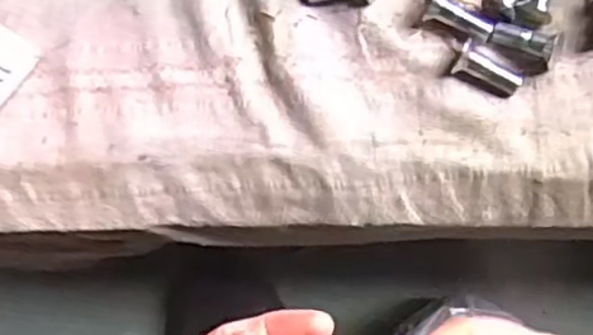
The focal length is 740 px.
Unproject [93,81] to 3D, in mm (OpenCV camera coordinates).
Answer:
(-109, -46, 429)

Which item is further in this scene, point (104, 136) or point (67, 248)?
point (67, 248)

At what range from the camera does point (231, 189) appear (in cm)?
40.3

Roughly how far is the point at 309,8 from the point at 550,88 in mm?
135

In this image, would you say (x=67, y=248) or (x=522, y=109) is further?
(x=67, y=248)

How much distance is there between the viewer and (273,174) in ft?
1.288

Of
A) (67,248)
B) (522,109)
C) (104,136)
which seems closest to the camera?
(522,109)

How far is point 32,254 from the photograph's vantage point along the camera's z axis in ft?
2.228

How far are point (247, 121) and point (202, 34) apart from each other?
5.6 cm

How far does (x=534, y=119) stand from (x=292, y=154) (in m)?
0.125

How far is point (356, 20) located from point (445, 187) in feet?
0.331

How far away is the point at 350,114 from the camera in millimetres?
385

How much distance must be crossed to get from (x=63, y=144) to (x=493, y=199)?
0.768ft

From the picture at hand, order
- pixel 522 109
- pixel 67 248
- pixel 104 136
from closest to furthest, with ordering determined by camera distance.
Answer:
1. pixel 522 109
2. pixel 104 136
3. pixel 67 248

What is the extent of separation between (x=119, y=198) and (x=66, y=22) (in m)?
0.106

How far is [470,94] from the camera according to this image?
1.223ft

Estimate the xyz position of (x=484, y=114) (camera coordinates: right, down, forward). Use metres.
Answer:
(0.096, -0.027, 0.369)

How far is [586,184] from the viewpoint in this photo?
1.166 ft

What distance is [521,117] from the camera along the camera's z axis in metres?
0.365

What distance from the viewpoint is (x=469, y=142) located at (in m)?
0.366

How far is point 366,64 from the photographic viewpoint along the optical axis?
392 mm

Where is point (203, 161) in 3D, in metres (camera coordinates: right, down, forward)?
(-0.047, -0.003, 0.400)
